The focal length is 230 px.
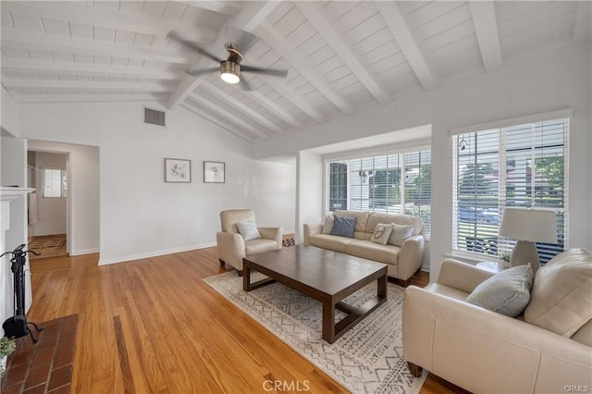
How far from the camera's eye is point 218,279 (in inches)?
130

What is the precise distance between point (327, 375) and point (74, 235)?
219 inches

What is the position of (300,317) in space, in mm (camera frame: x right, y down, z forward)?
(42, 1228, 2316)

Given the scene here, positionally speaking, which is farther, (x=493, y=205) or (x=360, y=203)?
(x=360, y=203)

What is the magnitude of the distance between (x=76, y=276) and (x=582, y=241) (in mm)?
6172

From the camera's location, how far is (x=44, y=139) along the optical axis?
3.47 m

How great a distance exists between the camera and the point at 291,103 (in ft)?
13.1

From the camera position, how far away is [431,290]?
1944 millimetres

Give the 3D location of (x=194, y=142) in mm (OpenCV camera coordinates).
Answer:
(-2257, -1206, 5074)

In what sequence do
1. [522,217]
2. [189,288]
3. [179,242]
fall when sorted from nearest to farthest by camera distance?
[522,217] < [189,288] < [179,242]

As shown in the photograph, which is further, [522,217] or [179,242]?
[179,242]

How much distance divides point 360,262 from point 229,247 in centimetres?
195

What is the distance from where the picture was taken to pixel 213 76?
145 inches

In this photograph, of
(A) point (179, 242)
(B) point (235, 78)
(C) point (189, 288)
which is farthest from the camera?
(A) point (179, 242)

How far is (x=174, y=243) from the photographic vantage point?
4.83 metres

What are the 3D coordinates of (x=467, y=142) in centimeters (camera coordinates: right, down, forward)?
(214, -67, 284)

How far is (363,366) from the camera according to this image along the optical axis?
1.69 meters

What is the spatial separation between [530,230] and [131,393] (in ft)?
10.4

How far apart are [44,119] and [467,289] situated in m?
5.89

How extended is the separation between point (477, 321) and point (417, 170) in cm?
321

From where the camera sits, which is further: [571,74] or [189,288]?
[189,288]

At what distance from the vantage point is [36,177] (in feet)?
19.3

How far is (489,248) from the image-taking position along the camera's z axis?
2.71 metres
